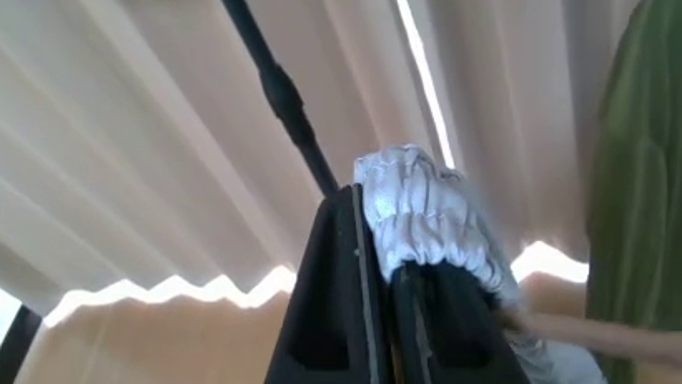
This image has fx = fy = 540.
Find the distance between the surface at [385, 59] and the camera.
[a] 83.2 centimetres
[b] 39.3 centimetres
[a]
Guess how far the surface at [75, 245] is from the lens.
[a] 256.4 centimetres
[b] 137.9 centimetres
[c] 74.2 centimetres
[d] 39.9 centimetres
[b]
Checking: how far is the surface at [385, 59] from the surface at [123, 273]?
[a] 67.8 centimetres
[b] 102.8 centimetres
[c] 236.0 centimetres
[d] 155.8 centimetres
[b]
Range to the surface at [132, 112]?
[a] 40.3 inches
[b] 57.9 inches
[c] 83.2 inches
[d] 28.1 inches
[a]
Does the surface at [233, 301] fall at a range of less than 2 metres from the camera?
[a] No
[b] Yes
[b]
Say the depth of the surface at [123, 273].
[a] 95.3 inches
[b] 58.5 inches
[b]
